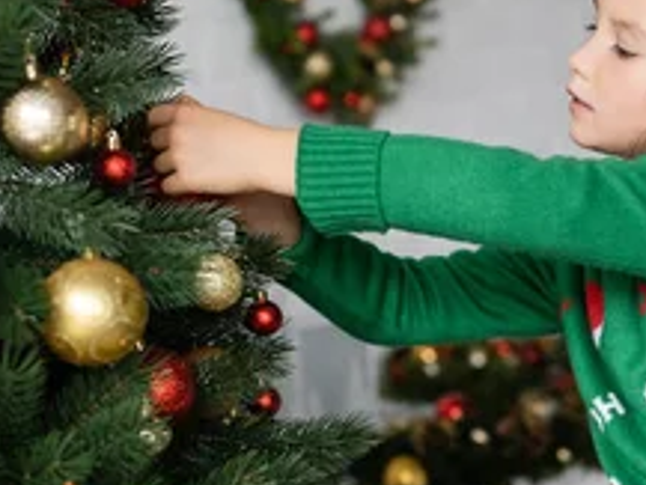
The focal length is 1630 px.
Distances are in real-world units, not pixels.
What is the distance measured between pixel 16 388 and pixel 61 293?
6cm

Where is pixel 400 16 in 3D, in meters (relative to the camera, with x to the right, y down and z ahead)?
(0.13, -0.38, 2.78)

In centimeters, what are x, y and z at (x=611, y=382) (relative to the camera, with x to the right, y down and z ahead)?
(24, 12, 133)

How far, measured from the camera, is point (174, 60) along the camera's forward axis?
1.02 meters

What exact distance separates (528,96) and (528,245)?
2094 mm

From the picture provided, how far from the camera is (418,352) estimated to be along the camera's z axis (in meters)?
2.79

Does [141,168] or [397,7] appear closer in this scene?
[141,168]

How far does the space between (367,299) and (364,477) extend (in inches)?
48.1

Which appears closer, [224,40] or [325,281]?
[325,281]

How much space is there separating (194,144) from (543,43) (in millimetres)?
2211

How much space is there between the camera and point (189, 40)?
2.50 meters

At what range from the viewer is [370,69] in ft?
8.99

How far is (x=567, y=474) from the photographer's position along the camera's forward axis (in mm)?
2793

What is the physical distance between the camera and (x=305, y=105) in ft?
8.73

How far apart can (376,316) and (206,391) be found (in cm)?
42

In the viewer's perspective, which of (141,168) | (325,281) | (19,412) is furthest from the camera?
(325,281)

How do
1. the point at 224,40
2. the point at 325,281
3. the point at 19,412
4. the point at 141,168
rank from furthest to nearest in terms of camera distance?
1. the point at 224,40
2. the point at 325,281
3. the point at 141,168
4. the point at 19,412

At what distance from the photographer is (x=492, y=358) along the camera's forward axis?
276 centimetres

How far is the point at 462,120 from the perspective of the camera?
2.99 m

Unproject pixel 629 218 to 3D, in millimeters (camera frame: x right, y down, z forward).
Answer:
(213, -17, 1122)

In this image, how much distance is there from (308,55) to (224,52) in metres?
0.14

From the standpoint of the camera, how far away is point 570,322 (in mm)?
1388

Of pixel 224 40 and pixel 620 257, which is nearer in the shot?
pixel 620 257
